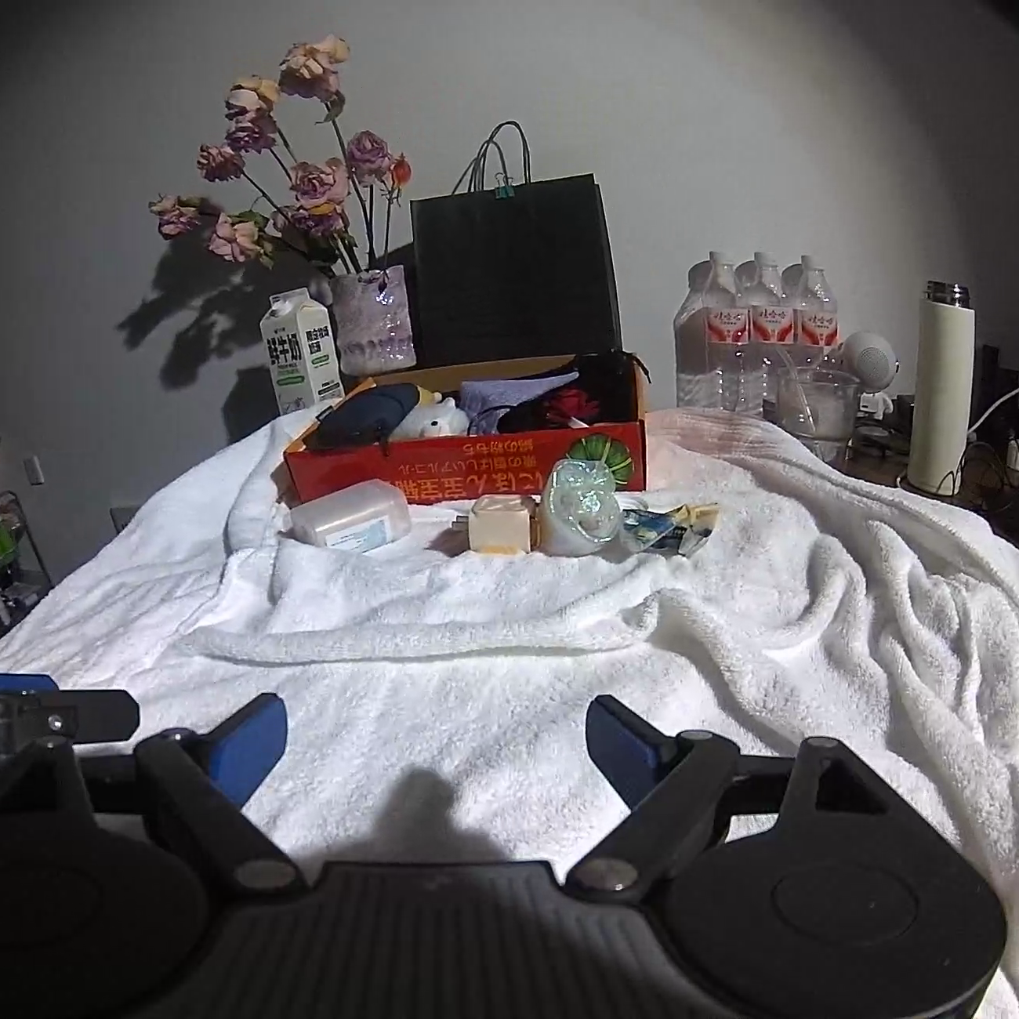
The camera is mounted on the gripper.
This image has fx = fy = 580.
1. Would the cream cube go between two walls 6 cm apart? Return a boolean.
true
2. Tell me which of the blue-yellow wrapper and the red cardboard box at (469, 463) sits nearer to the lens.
the blue-yellow wrapper
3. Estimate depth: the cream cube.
39.4 cm
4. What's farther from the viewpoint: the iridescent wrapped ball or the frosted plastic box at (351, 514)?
the frosted plastic box
